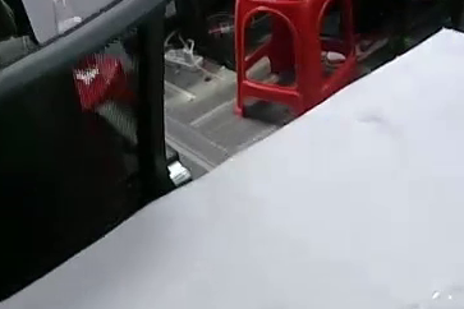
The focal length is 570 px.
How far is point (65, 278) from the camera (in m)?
0.526
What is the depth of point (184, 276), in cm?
50.1
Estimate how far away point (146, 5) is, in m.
0.478
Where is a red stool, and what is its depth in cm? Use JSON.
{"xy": [294, 14], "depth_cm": 157.9}
